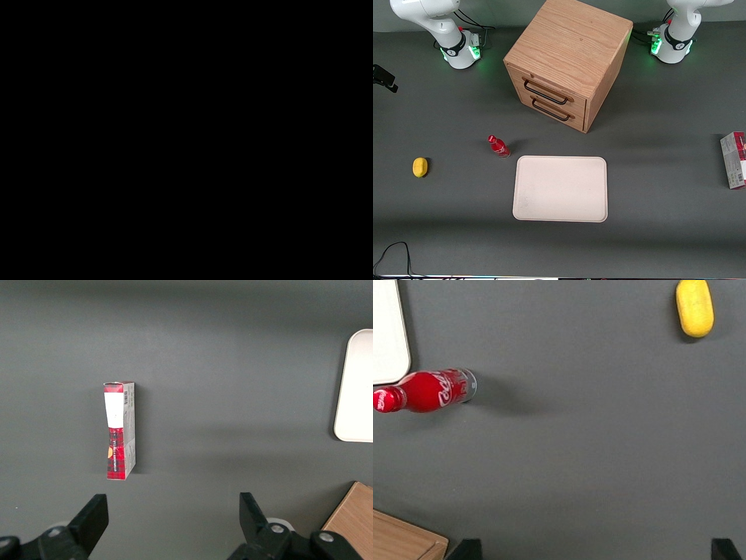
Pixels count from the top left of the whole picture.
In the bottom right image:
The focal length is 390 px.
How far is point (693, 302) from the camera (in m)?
0.515
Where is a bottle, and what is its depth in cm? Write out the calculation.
Location: (425, 391)
Edges: (422, 370), (425, 412)
Size in pixels = √((425 − 422)² + (412 − 370)²) = 42 px
True size ≈ 5.2 cm
Depth = focal length × true size ÷ size in pixels = 390 × 5.2 ÷ 42 = 48.3 cm
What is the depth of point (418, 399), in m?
0.442
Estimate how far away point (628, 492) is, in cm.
60.5
